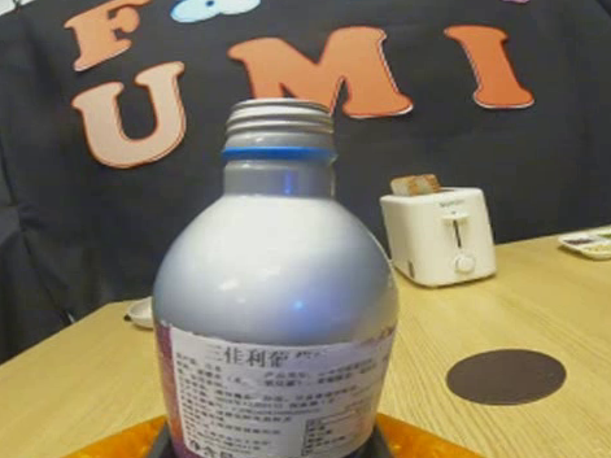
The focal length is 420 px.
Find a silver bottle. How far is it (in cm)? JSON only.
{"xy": [273, 336], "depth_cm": 9.1}
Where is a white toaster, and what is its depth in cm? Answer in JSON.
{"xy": [439, 236], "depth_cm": 57.1}
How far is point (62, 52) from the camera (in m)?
0.957
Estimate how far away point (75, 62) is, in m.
0.959
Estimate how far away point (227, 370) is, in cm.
9.6
